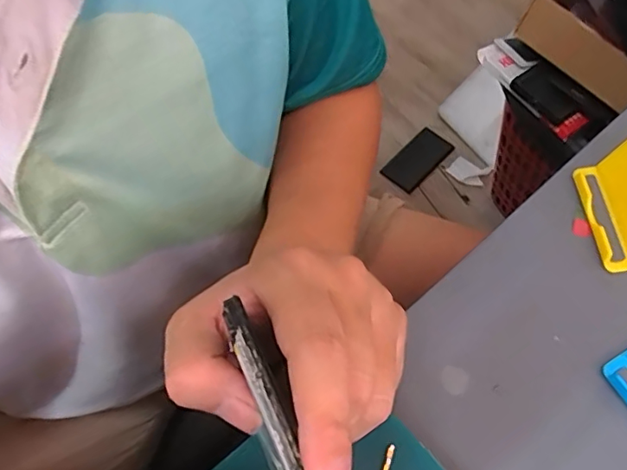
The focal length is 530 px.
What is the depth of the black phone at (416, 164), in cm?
125.8
